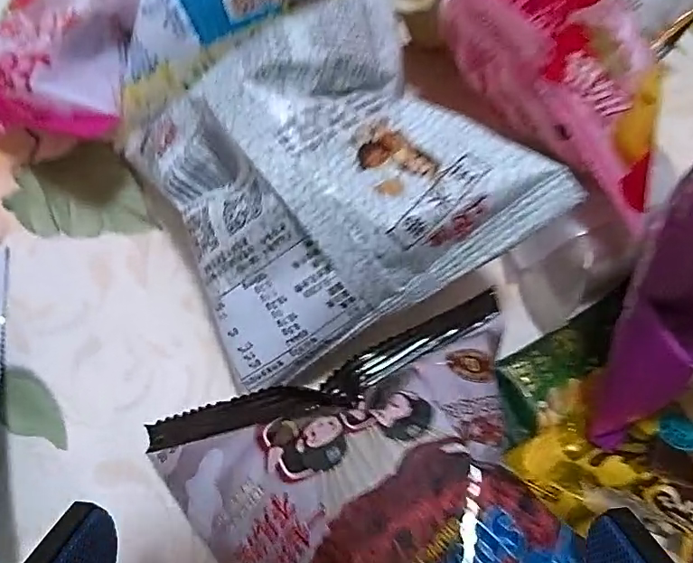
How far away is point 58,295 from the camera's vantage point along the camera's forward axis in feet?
0.592

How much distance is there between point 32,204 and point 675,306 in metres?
0.223

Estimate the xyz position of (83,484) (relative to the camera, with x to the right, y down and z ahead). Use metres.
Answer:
(-0.084, 0.062, 0.154)

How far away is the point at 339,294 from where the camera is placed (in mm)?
147

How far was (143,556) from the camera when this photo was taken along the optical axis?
0.147 m

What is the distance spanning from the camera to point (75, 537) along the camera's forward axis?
84mm

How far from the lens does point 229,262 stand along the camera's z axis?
0.152 meters

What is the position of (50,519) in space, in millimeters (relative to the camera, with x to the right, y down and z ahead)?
(-95, 72, 146)

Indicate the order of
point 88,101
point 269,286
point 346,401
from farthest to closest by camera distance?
point 88,101 → point 269,286 → point 346,401

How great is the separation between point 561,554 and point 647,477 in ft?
0.214

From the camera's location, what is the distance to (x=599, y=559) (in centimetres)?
8.9

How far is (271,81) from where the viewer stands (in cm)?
14.9

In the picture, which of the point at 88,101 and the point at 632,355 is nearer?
the point at 632,355

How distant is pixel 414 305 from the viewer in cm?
16.5

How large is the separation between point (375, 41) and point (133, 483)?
0.158 metres

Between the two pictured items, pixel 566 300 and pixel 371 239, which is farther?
pixel 566 300

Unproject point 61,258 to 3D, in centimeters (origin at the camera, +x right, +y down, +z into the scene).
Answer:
(-10.4, -1.1, 18.7)

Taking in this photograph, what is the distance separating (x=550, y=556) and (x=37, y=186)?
216mm

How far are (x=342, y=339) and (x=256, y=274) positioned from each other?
0.030m

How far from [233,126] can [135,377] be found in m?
0.088

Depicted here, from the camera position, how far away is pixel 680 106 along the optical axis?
28.7 centimetres

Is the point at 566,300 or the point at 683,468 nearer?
the point at 683,468

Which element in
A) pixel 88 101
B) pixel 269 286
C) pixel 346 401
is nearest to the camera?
pixel 346 401
